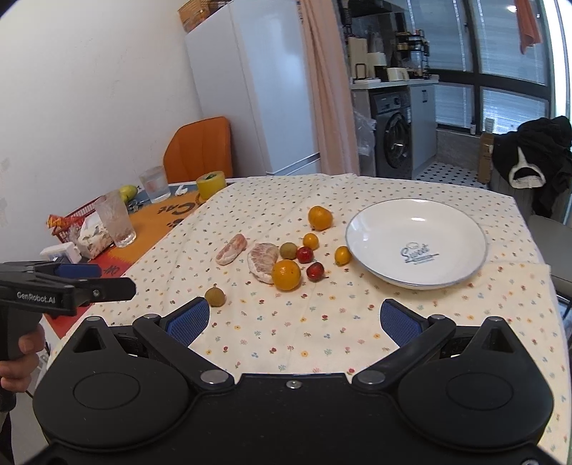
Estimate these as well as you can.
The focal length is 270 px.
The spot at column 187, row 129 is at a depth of 130.1 cm.
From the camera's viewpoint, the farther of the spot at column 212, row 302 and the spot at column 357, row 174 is the spot at column 357, row 174.
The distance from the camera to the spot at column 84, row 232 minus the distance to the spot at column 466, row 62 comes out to -127.9 cm.
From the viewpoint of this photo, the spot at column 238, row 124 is 118.1 cm away.
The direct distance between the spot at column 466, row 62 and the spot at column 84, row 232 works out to 311.2 cm.
